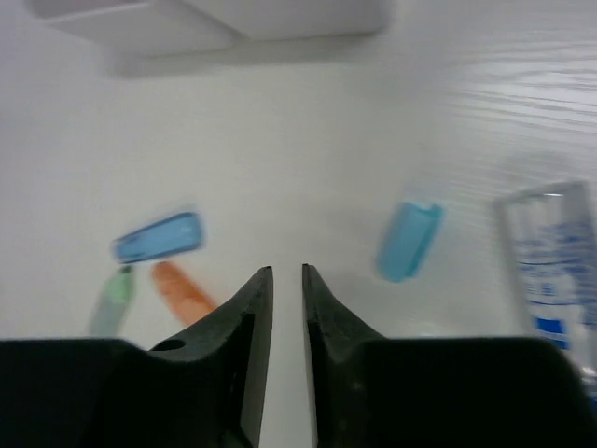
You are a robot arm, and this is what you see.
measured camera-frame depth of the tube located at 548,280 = 18 centimeters
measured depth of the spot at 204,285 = 27 centimeters
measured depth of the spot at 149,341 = 30 centimeters
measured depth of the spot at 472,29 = 18 centimeters
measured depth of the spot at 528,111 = 17 centimeters
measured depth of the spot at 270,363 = 25 centimeters
